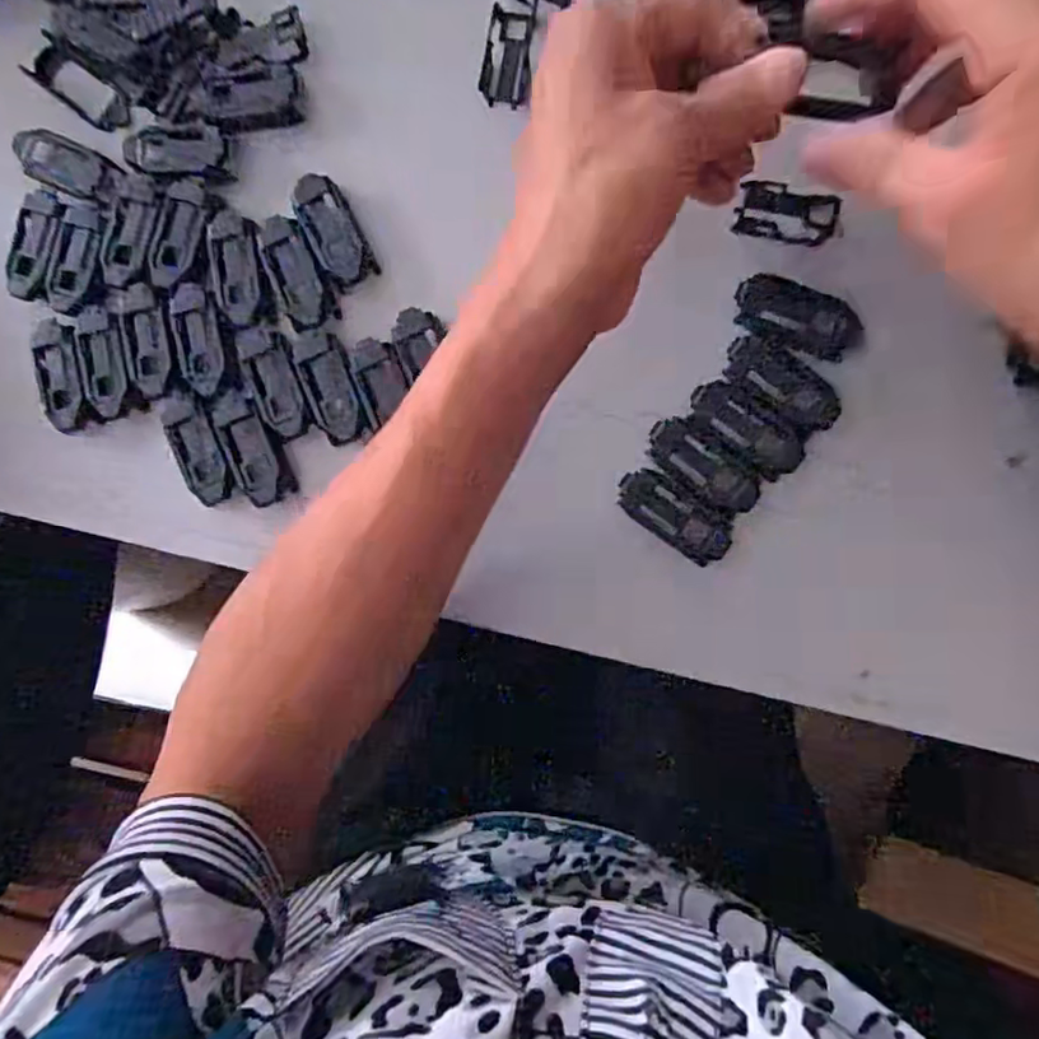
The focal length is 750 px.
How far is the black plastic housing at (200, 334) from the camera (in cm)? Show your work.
Opposite edges: (187, 282), (210, 398)
Actual size ≈ 5.2 cm
Size in the image = √((210 - 187)² + (398 - 282)²) = 118 px
Distance from the camera = focal length × actual size / size in the image = 750 × 5.2 / 118 = 33.1 cm
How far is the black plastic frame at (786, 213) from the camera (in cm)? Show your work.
Opposite edges: (735, 207), (838, 228)
Actual size ≈ 4.3 cm
Size in the image = √((838 - 735)² + (228 - 207)²) = 105 px
Distance from the camera = focal length × actual size / size in the image = 750 × 4.3 / 105 = 30.7 cm
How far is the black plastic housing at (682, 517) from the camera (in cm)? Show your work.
Opposite edges: (621, 479), (727, 552)
Actual size ≈ 5.5 cm
Size in the image = √((727 - 621)² + (552 - 479)²) = 129 px
Distance from the camera = focal length × actual size / size in the image = 750 × 5.5 / 129 = 32.0 cm
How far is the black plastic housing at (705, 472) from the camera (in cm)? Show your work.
Opposite edges: (652, 428), (755, 504)
Actual size ≈ 5.5 cm
Size in the image = √((755 - 652)² + (504 - 428)²) = 128 px
Distance from the camera = focal length × actual size / size in the image = 750 × 5.5 / 128 = 32.2 cm
